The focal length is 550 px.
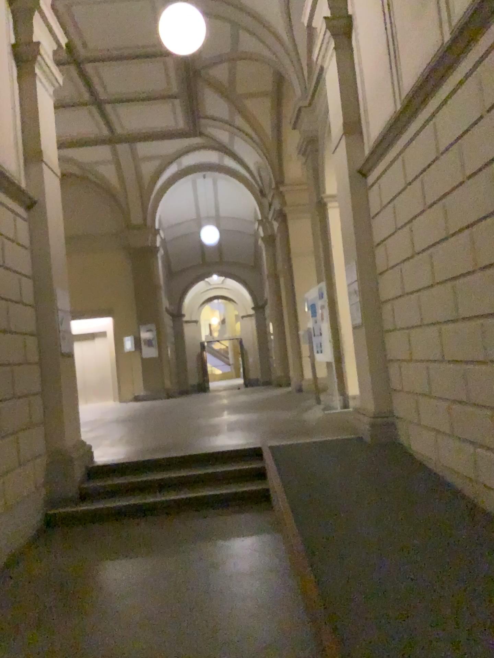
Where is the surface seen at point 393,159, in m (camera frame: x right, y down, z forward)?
(1.27, -1.40, 4.73)

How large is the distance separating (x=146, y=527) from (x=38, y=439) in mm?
1247

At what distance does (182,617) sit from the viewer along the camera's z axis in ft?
9.40

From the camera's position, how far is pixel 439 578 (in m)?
2.68

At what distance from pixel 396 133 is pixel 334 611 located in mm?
3676

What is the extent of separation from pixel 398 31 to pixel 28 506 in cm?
484

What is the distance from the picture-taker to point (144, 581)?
11.1ft

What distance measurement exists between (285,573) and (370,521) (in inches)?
24.3

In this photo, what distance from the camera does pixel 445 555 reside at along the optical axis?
9.52 ft

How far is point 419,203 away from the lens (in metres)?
4.23

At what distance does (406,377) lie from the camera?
4.99 metres

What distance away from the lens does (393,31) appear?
4492 mm

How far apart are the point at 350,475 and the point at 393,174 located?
2.57 metres

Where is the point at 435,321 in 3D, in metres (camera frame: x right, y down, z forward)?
(1.44, 0.00, 4.18)

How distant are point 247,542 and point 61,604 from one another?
4.14ft

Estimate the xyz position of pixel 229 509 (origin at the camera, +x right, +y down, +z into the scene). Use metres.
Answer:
(-0.14, 1.60, 4.69)

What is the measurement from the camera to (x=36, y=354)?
495cm

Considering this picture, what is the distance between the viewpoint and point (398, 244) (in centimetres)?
480
